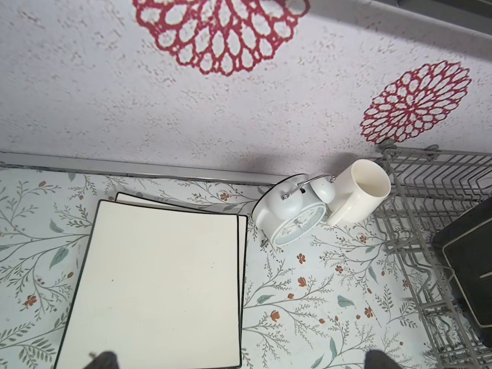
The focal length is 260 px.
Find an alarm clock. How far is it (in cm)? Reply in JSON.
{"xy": [289, 209], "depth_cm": 34.3}
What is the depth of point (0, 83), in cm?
32.0
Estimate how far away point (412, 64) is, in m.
0.366
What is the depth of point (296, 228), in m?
0.397
